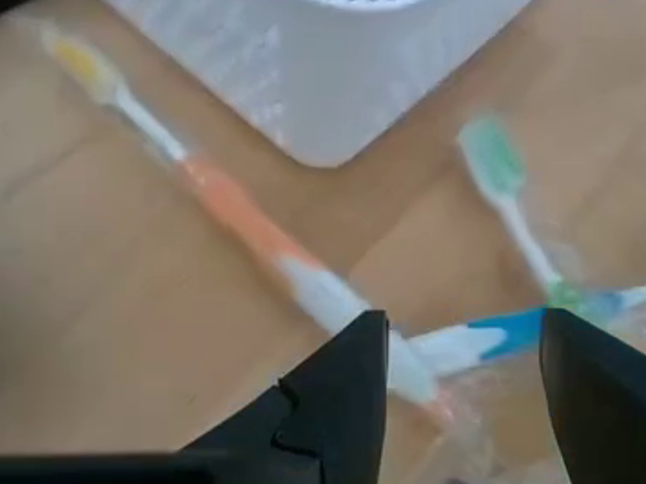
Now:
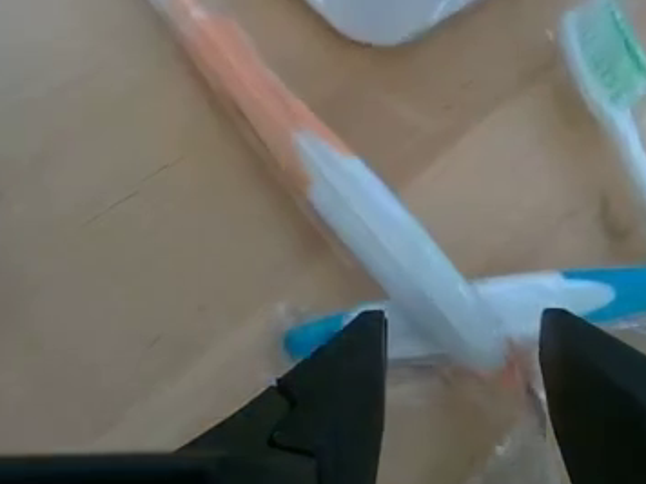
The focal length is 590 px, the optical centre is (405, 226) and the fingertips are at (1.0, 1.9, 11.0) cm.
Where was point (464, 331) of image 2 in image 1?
[404, 374]
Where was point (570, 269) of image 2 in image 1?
[475, 320]
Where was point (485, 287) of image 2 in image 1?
[416, 341]
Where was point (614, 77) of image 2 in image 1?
[498, 174]
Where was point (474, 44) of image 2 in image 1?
[397, 154]
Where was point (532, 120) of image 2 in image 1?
[443, 207]
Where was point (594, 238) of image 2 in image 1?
[493, 293]
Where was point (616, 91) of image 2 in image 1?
[501, 183]
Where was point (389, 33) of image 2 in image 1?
[333, 158]
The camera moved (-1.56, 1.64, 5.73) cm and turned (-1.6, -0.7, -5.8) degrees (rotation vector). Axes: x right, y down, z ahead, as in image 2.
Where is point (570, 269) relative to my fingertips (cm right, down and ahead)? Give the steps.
Same point in image 1: (475, 320)
Lens distortion: small
Without the rotation = (475, 320) rotated by (1.6, 0.7, 5.8) degrees = (473, 310)
Shift in x = 473 − 570 = -97 px
Pixels from centre = 473 − 405 = 68 px
Depth = (focal length × move right − pixels from centre × move ahead) ÷ shift = (590 × (-1.56) − 68 × 5.73) ÷ (-97) = (-920.4 − 389.64) ÷ (-97) = -1310.04 ÷ (-97) = 13.5 cm
Right of the camera = (x − centre x) × depth ÷ focal length = (570 − 405) × 13.5 ÷ 590 = 3.8 cm
Down from the camera = (y − centre y) × depth ÷ focal length = (269 − 226) × 13.5 ÷ 590 = 1.0 cm
Offset = (right, down, depth) − fingertips = (3.8, 1.0, 13.5) − (1.0, 1.9, 11.0) = (2.8, -0.9, 2.5) cm
Between the fingers? no
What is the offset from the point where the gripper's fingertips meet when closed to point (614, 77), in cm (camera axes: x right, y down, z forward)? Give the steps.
Same point in image 1: (498, 174)
Lens distortion: small
Without the rotation = (498, 174) rotated by (1.6, 0.7, 5.8) degrees = (511, 167)
Shift in x = 511 − 614 = -103 px
Pixels from centre = 511 − 405 = 106 px
Depth = (focal length × move right − pixels from centre × move ahead) ÷ shift = (590 × (-1.56) − 106 × 5.73) ÷ (-103) = (-920.4 − 607.38) ÷ (-103) = -1527.78 ÷ (-103) = 14.8 cm
Right of the camera = (x − centre x) × depth ÷ focal length = (614 − 405) × 14.8 ÷ 590 = 5.2 cm
Down from the camera = (y − centre y) × depth ÷ focal length = (77 − 226) × 14.8 ÷ 590 = -3.7 cm
Offset = (right, down, depth) − fingertips = (5.2, -3.7, 14.8) − (1.0, 1.9, 11.0) = (4.2, -5.6, 3.8) cm
Between the fingers? no
